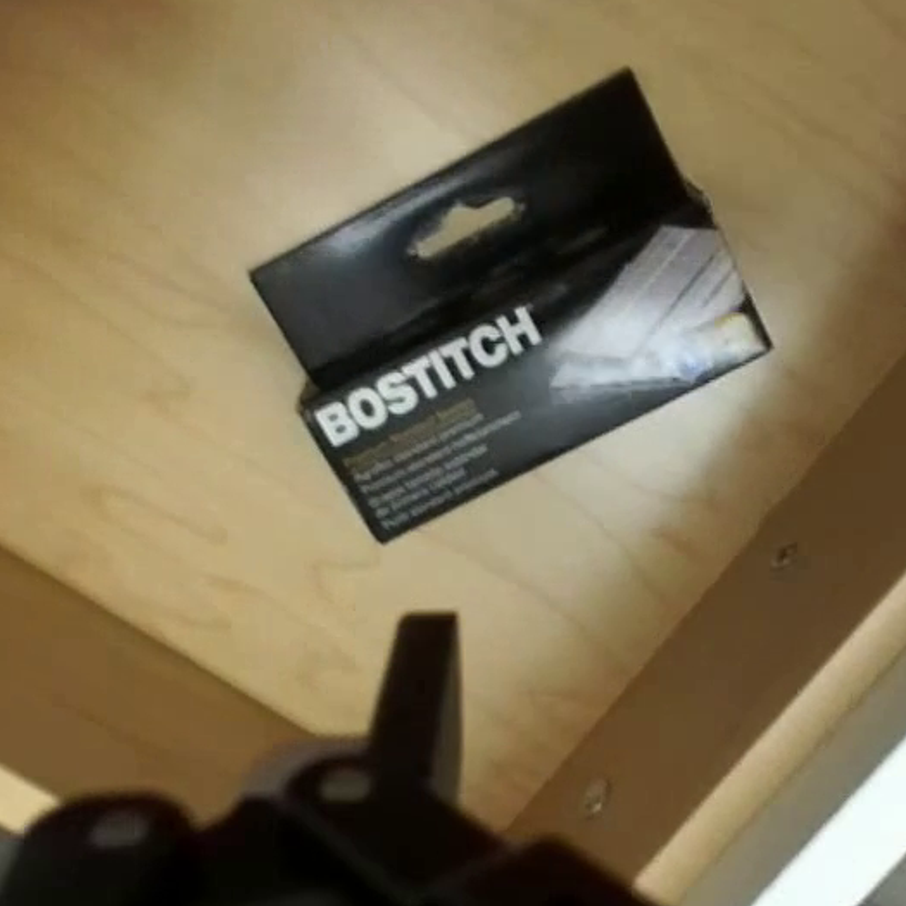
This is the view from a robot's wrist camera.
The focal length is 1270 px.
| the black box located at (522, 304) width, estimated | 107 millimetres |
| the black box located at (522, 304) z distance from camera | 299 millimetres |
